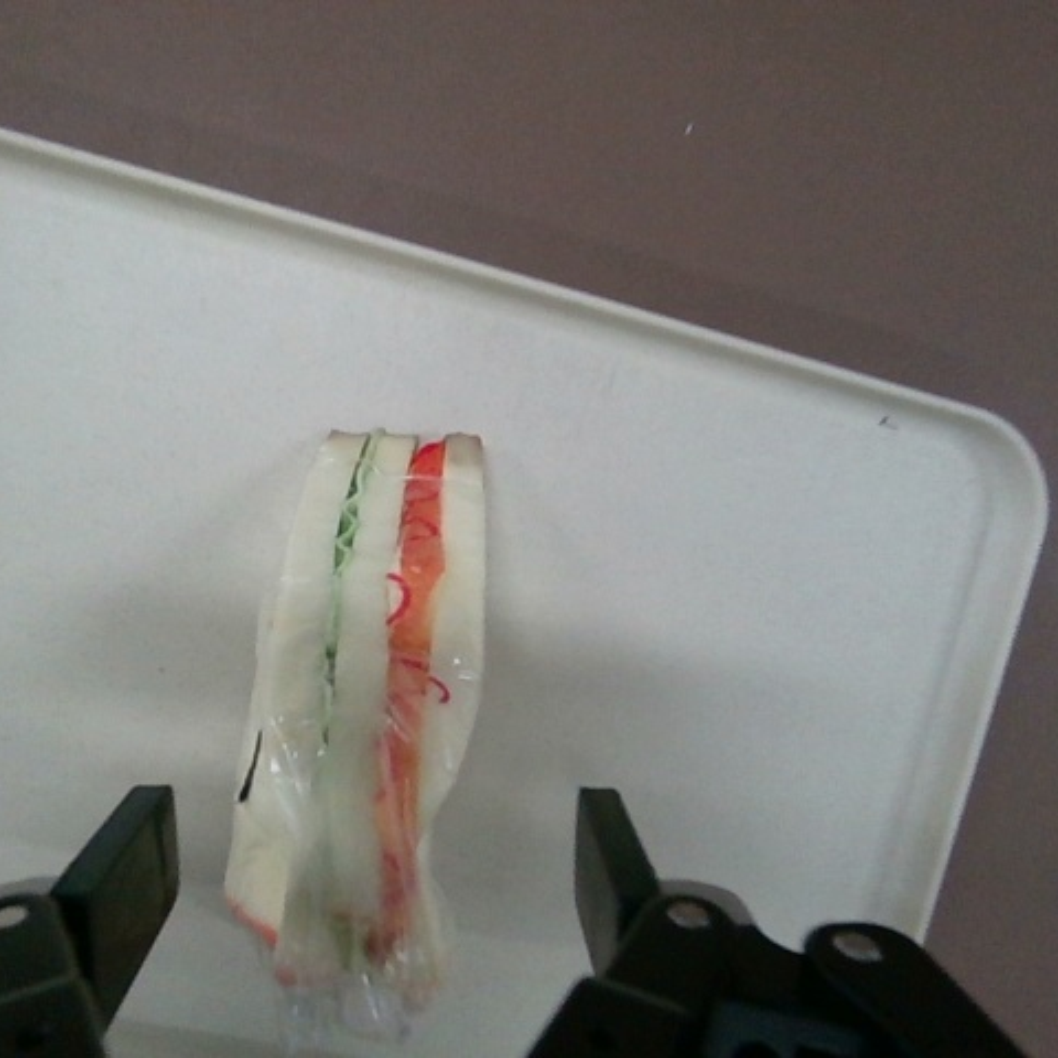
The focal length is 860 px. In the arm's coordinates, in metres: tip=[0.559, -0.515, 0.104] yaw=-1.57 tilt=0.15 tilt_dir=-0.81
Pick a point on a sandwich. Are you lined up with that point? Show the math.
Sandwich: at (373, 660)
Spot straight below the gripper: (379, 793)
Gap right in the image ≈ -0.001 m
Gap up in the image ≈ 0.023 m
Image right, in the arm's axes = (cos(yaw), sin(yaw)) = (cos(-1.57), sin(-1.57)) = (0.001, -1.000)
Image up, in the arm's axes = (-sin(yaw), cos(yaw)) = (1.000, 0.001)
Move = gap right × image right + gap up × image up = -0.001 × (0.001, -1.000) + 0.023 × (1.000, 0.001) = (0.023, 0.001) m
Target = tip + move = (0.559, -0.515) + (0.023, 0.001) = (0.582, -0.514) m
Length of the move = √(0.023² + 0.001²) = 0.023 m
Lined up (within 0.02 m)? 0.023 ≥ 0.02, so no
